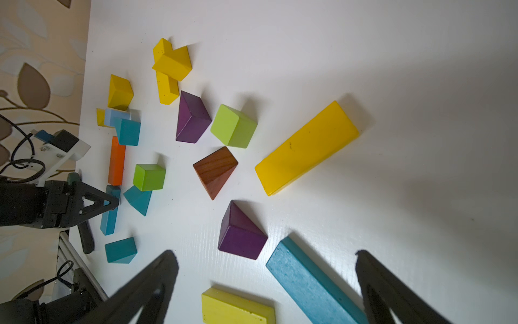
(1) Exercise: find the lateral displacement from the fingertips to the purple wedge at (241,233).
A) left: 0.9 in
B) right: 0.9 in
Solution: A
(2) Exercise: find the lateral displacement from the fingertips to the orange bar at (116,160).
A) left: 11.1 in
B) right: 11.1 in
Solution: A
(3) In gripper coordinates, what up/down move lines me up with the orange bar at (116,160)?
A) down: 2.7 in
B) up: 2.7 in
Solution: A
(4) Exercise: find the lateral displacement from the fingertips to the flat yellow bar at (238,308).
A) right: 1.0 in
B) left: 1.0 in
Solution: B
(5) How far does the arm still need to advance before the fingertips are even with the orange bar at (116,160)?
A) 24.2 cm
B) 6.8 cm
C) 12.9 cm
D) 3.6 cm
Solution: A
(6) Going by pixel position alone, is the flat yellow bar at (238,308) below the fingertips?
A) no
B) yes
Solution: B
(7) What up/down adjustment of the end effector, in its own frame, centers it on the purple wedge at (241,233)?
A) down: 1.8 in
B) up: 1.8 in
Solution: A
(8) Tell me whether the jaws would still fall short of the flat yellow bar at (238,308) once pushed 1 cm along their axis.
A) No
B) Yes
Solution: B
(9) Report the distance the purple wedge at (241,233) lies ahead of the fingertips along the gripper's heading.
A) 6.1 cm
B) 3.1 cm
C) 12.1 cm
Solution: A
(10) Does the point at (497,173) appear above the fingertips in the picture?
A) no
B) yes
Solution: B
